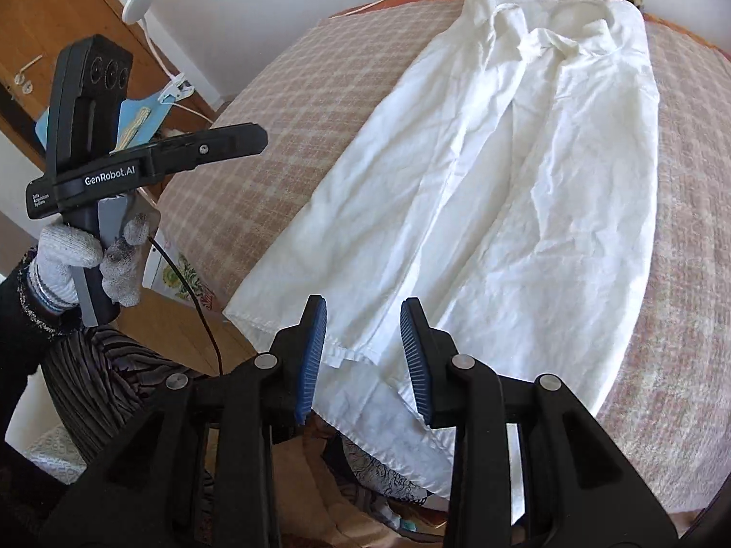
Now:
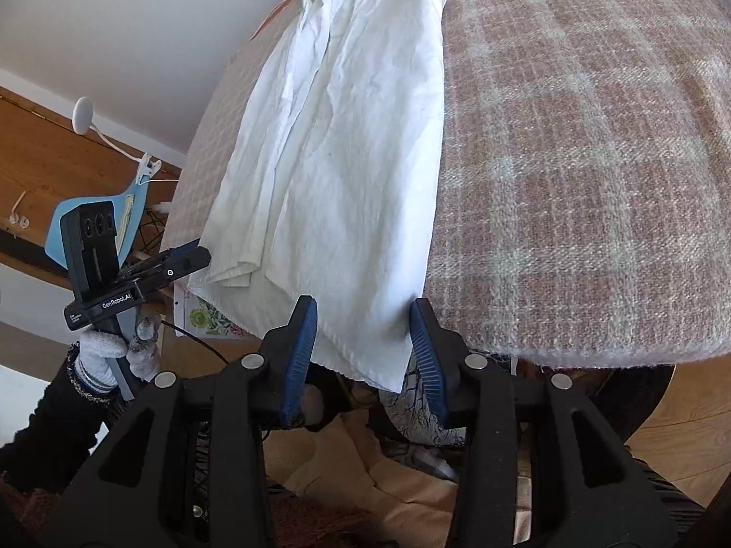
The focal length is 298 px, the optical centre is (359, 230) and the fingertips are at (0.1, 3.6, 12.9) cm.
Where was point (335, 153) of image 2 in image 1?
[532, 290]
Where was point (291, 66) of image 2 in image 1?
[468, 112]
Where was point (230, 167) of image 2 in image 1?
[333, 184]
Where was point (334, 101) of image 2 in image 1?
[541, 219]
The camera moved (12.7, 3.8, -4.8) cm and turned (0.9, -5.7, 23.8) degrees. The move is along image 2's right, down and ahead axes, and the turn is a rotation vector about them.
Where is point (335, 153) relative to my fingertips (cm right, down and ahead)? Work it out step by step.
Match in image 1: (532, 290)
Lens distortion: too large to triangulate
Estimated depth ~ 17.7 cm
Right of the camera = (x - centre x) * depth / focal length = (335 - 359) * 17.7 / 298 = -1.4 cm
Down from the camera = (y - centre y) * depth / focal length = (153 - 230) * 17.7 / 298 = -4.6 cm
Offset = (right, down, depth) - fingertips = (-1.4, -4.6, 17.7) - (0.1, 3.6, 12.9) = (-1.5, -8.2, 4.8) cm
Between the fingers? no
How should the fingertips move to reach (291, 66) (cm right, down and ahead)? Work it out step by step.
Match in image 1: (468, 112)
Lens distortion: too large to triangulate
Estimated depth ~ 26.8 cm
Right of the camera ~ -7.0 cm
Down from the camera ~ -16.9 cm
Offset = (right, down, depth) - fingertips = (-7.0, -16.9, 26.8) - (0.1, 3.6, 12.9) = (-7.1, -20.5, 13.9) cm
Between the fingers? no
